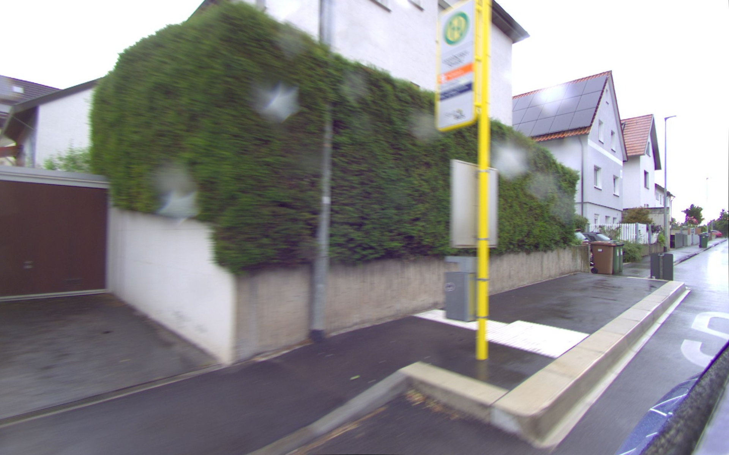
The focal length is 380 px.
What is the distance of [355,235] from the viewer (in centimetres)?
467

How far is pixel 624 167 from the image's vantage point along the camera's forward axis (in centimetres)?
2513

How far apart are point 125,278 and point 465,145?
21.2 ft

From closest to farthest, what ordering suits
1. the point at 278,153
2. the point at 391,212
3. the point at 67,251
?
the point at 278,153 → the point at 391,212 → the point at 67,251

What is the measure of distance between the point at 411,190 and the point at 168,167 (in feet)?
10.4

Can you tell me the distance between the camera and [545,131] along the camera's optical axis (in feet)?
70.4

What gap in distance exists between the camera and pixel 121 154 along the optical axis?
6.19 m

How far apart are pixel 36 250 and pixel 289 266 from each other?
590cm

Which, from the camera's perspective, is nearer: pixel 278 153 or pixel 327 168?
pixel 278 153

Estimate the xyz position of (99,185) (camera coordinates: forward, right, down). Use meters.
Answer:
(7.72, -5.33, -0.74)

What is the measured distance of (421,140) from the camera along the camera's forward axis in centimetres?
549

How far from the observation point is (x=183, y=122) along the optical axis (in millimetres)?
4333

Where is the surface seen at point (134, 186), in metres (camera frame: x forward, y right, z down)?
(5.76, -3.45, -0.54)

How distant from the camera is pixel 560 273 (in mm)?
10181

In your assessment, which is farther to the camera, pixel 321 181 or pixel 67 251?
pixel 67 251

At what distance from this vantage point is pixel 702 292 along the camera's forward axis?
352 inches

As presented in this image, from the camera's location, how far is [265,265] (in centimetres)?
394

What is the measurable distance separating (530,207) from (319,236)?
19.0 ft

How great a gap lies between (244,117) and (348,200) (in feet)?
5.10

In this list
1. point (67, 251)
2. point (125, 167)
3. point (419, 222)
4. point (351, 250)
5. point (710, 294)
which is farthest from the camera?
point (710, 294)

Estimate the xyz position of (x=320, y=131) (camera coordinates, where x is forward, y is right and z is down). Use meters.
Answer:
(4.33, -0.45, -1.02)

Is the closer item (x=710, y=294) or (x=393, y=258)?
(x=393, y=258)

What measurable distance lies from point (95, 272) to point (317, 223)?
5947 mm
